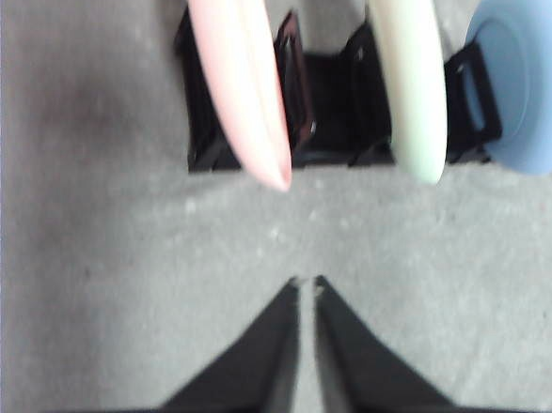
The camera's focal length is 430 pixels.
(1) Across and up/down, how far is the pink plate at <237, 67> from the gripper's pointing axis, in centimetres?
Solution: Left: 3.6 centimetres, then up: 5.3 centimetres.
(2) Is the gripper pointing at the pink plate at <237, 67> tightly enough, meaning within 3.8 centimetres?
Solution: No.
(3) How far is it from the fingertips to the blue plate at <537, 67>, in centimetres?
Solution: 34.8 centimetres.
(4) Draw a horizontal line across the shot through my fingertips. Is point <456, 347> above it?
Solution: No.
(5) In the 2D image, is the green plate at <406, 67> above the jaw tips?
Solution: Yes.
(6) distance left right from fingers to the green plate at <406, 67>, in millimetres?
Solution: Right: 65 millimetres.
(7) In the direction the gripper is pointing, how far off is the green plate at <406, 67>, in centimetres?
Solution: 19.4 centimetres.
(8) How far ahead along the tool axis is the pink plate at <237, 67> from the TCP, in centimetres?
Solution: 11.5 centimetres.
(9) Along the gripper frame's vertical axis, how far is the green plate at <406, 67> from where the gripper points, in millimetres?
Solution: Up: 47 millimetres.
